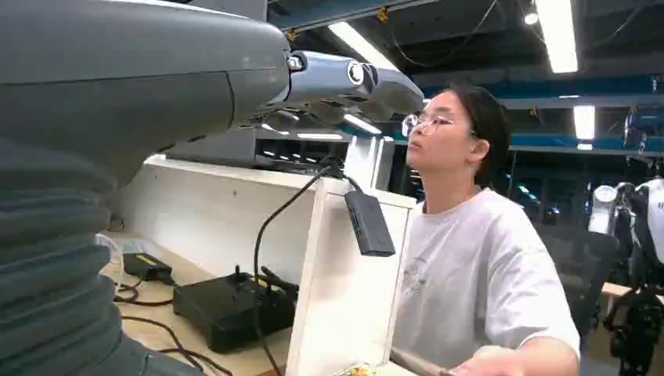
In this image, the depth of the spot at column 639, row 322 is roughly 52.0 in.
